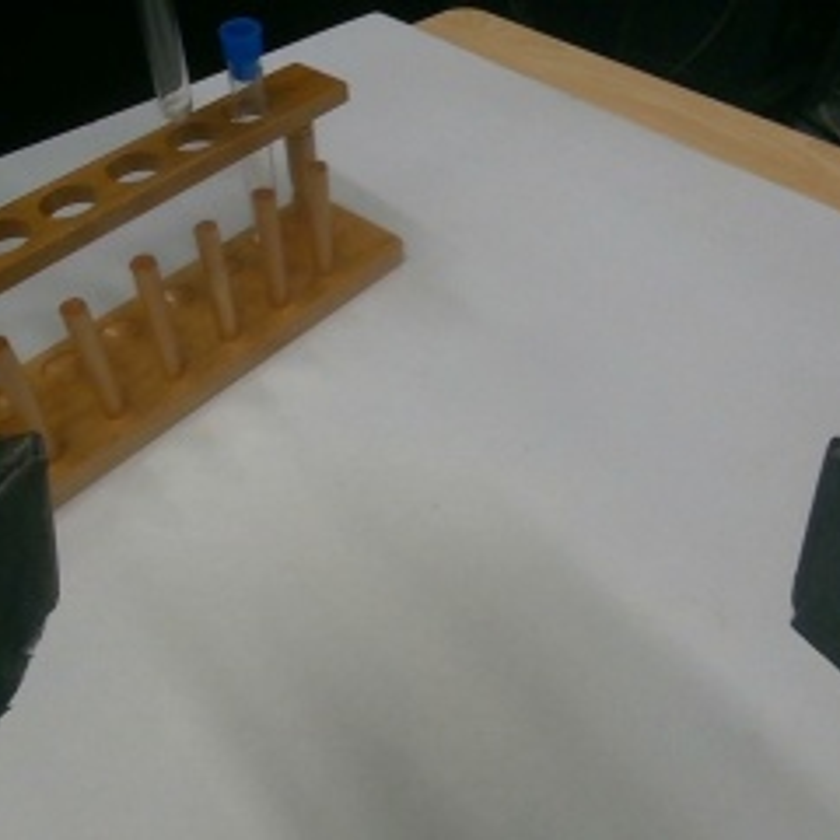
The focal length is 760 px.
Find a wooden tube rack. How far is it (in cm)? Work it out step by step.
Location: (103, 393)
Opposite edges: (52, 184), (173, 421)
Span in pixels = √((173 - 52)² + (421 - 184)²) = 266 px
True span ≈ 10.4 cm
Depth = focal length · true span / span in pixels = 760 · 10.4 / 266 = 29.7 cm
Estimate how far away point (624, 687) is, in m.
0.239
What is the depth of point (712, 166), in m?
0.430
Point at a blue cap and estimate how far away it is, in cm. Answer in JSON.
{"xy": [250, 40], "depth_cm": 29.5}
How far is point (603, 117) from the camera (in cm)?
47.2
